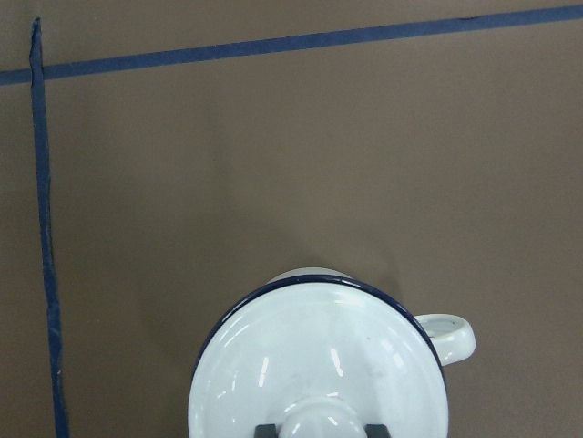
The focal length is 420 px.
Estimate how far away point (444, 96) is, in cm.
28.6
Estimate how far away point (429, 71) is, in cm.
28.7
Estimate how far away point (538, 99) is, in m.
0.284
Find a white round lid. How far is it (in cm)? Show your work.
Location: (308, 338)
Edges: (199, 356), (435, 356)
Span in the image = 435 − 199 = 236 px
True span ≈ 10.1 cm
Depth = focal length × true span / span in the image = 420 × 10.1 / 236 = 18.0 cm
